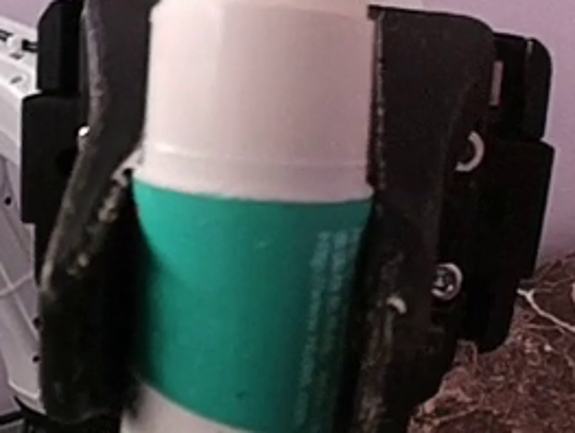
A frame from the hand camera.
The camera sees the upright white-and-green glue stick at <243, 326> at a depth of 6.3 centimetres.
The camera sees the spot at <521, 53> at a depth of 13.9 centimetres.
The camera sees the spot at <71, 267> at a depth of 6.3 centimetres.
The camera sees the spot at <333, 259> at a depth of 6.4 centimetres.
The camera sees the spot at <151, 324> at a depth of 6.5 centimetres.
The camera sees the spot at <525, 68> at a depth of 13.9 centimetres.
